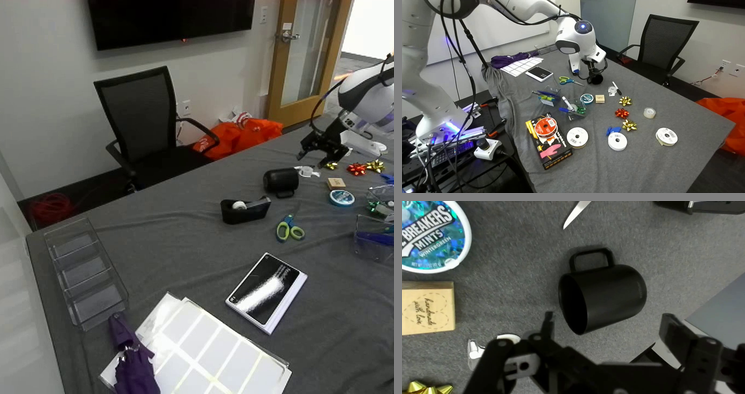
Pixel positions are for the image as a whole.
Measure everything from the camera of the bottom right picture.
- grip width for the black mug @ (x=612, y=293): 0.12 meters
